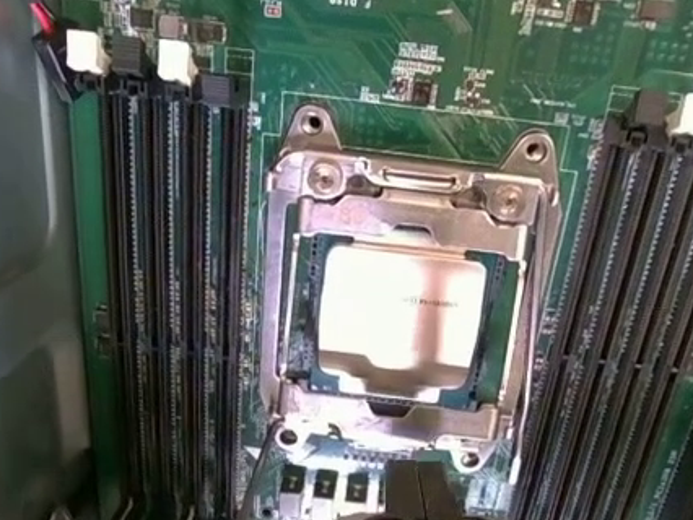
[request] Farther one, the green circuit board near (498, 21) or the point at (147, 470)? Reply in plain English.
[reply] Farther: the point at (147, 470)
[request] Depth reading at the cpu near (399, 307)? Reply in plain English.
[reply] It's about 0.171 m away.
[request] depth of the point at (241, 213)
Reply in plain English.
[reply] Roughly 0.172 m.
